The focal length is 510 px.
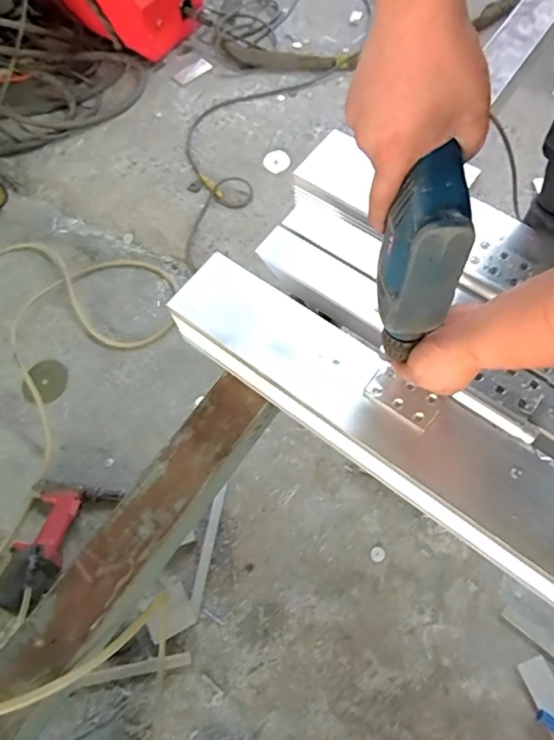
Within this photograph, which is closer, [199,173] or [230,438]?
[230,438]

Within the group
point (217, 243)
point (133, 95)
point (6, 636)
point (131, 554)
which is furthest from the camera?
point (133, 95)

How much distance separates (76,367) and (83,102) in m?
0.939

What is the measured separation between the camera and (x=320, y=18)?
66.96 inches

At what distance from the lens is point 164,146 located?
1.507 metres

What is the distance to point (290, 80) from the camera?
156.0 centimetres

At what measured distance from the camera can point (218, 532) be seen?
1.055 meters

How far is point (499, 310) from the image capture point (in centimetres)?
40.1

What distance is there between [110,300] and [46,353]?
0.206 meters

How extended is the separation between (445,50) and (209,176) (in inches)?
47.74

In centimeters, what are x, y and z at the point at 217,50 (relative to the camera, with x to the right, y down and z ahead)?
(-19.1, -103.2, 163.7)

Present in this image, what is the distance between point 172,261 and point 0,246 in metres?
0.485

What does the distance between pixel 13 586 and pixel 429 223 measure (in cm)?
96.8

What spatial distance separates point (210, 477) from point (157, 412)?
0.561 m

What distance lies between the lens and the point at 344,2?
1.728 meters

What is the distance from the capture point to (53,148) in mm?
1512

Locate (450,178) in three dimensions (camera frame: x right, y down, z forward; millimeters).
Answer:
(119, -131, 346)

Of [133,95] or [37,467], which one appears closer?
[37,467]

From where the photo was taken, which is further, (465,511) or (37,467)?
(37,467)

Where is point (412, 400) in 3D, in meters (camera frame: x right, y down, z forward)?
(0.151, 0.034, 0.565)

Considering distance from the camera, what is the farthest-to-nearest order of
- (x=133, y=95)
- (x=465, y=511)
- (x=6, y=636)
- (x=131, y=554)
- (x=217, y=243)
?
1. (x=133, y=95)
2. (x=217, y=243)
3. (x=6, y=636)
4. (x=131, y=554)
5. (x=465, y=511)

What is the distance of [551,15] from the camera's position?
3.160 ft

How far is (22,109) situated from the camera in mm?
1599
